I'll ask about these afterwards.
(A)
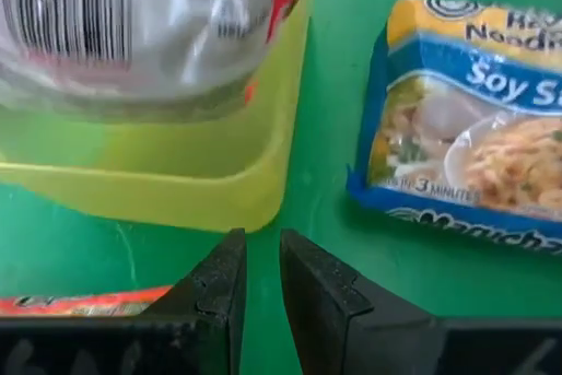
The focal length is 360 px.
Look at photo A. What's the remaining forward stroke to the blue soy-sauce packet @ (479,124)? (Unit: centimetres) 3.6 centimeters.
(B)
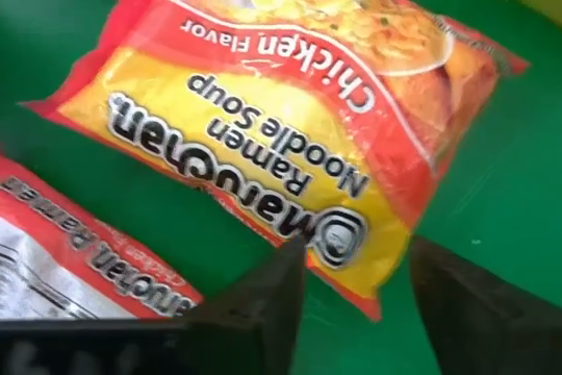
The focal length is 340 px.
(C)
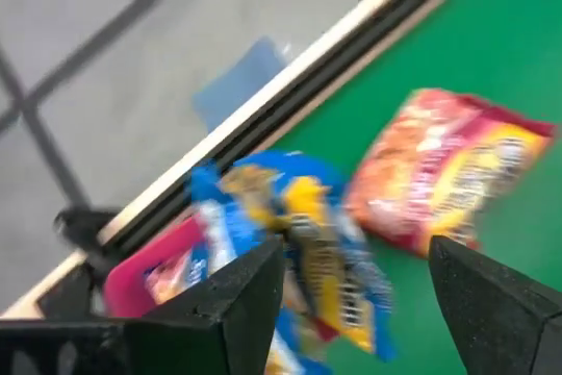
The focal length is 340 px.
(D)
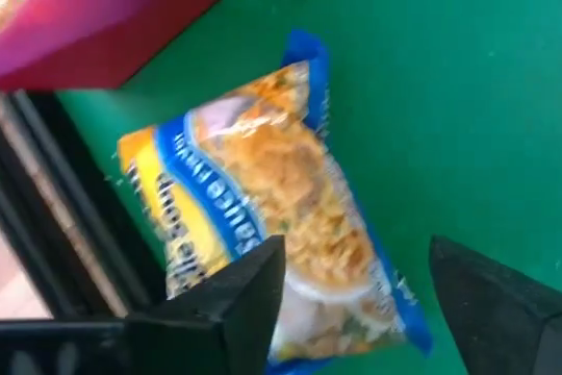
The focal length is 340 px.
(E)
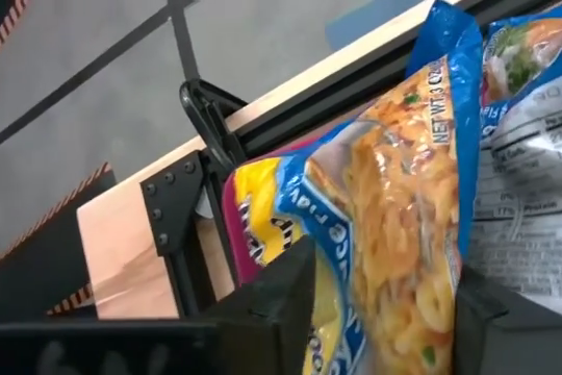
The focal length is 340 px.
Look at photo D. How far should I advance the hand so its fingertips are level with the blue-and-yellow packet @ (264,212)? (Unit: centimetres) I'd say 2.0 centimeters.
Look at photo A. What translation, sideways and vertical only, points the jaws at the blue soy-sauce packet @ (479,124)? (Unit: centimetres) Shift it 8.4 centimeters right and 3.0 centimeters up.
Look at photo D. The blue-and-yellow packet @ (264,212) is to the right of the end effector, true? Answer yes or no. No
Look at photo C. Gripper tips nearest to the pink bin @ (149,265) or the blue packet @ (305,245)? The blue packet is the closer one.
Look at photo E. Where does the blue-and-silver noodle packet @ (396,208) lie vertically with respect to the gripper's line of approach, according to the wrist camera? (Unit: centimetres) Moving 2.6 centimeters up aligns it.
